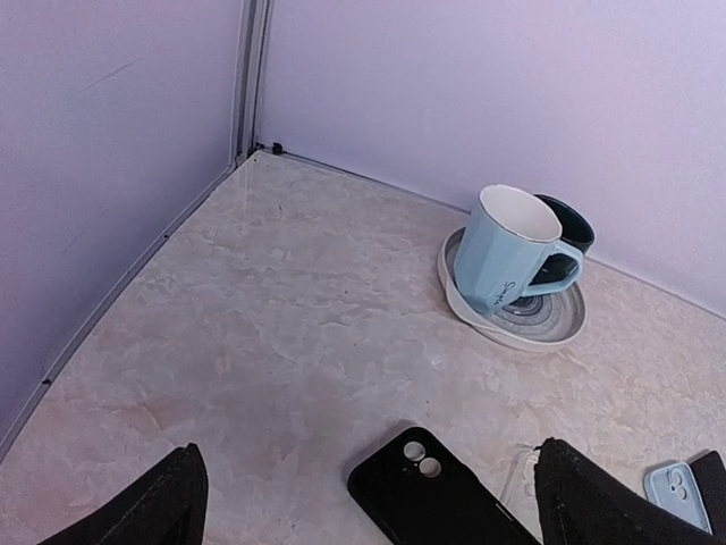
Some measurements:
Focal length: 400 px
Input: Under the rule 'ignore the black phone at (422, 496) unless it is the farther of it and the black mug at (568, 216) from the lens', is the black phone at (422, 496) ignored? Answer in JSON.
Output: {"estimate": "yes"}
Input: In pixel coordinates, is x of the black phone at (422, 496) minus x of the black mug at (568, 216) negative or positive? Answer in JSON.
Output: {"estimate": "negative"}
Input: If a pan meant to centre the black mug at (568, 216) went the right way but far too far, which edge of the view would the black mug at (568, 216) drift toward, left or right? Answer in JSON.
Output: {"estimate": "left"}
Input: Reading the picture upward from its lower edge, which comes last, the blue mug at (513, 233) or the black phone at (422, 496)? Answer in JSON.
Output: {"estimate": "the blue mug"}
Input: If both were the same real size, which would look smaller in the photo: the black phone at (422, 496) or the black mug at (568, 216)? Answer in JSON.
Output: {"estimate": "the black mug"}
